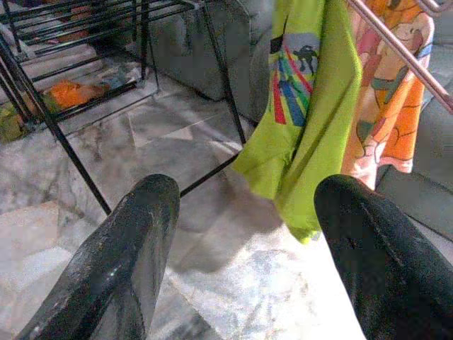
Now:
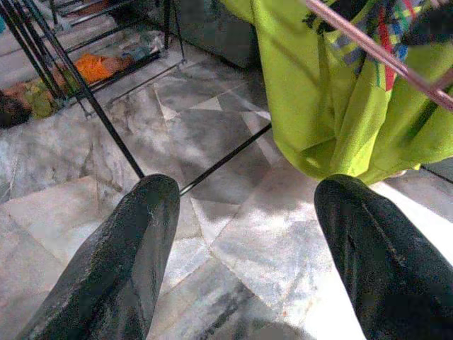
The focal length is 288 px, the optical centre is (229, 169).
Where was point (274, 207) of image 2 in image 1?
[236, 236]
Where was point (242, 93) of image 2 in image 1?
[213, 124]
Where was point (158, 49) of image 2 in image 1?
[136, 80]
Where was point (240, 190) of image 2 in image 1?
[204, 219]
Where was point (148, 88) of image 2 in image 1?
[123, 115]
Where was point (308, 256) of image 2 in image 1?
[268, 286]
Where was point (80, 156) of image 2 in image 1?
[44, 180]
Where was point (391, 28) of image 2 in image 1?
moved
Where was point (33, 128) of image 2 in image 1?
out of view
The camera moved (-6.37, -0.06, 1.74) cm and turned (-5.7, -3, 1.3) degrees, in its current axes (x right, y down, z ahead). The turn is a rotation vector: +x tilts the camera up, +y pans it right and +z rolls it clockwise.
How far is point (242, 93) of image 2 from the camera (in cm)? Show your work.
In image 1: (213, 124)
Lens distortion: small
Without the rotation = (213, 124) rotated by (5.7, 3, -1.3) degrees = (227, 94)
Disparity in x = 227 - 242 = -15 px
Pixels from centre = 227 - 229 = -2 px
Depth = (focal length * move right - pixels from centre * move ahead) / disparity = (288 * (-6.37) - (-2) * 1.74) / (-15) = (-1834.56 - (-3.48)) / (-15) = -1831.08 / (-15) = 122.1 cm
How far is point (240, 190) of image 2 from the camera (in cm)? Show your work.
In image 1: (204, 219)
Lens distortion: small
Without the rotation = (204, 219) rotated by (5.7, 3, -1.3) degrees = (220, 190)
Disparity in x = 220 - 240 = -20 px
Pixels from centre = 220 - 229 = -9 px
Depth = (focal length * move right - pixels from centre * move ahead) / disparity = (288 * (-6.37) - (-9) * 1.74) / (-20) = (-1834.56 - (-15.66)) / (-20) = -1818.9 / (-20) = 90.9 cm
